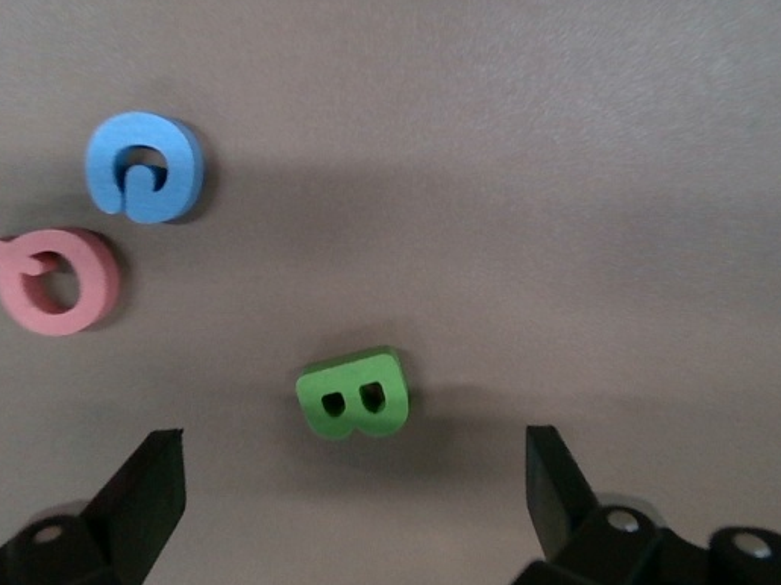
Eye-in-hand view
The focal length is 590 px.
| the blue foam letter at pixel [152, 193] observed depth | 6 inches. |
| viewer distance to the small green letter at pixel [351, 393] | 7 inches. |
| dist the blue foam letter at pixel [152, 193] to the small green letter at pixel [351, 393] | 3 inches. |
